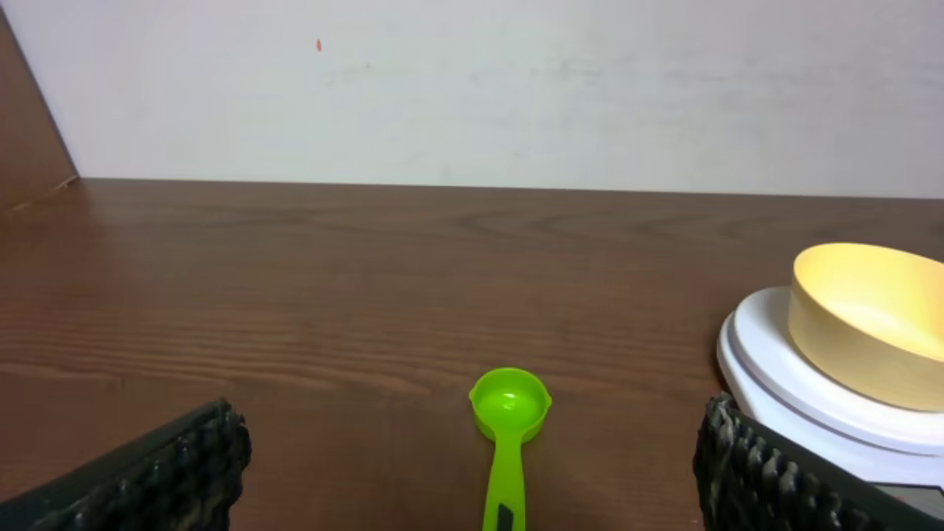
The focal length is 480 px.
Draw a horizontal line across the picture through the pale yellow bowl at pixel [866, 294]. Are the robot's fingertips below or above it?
below
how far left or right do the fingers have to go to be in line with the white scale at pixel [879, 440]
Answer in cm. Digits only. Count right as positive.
22.2
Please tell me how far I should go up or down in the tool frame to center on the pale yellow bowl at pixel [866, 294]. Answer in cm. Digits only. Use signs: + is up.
-8.5
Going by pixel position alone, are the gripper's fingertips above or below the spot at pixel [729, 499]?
above
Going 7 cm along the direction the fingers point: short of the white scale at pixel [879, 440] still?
yes
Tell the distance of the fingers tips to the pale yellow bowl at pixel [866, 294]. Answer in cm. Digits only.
34.5
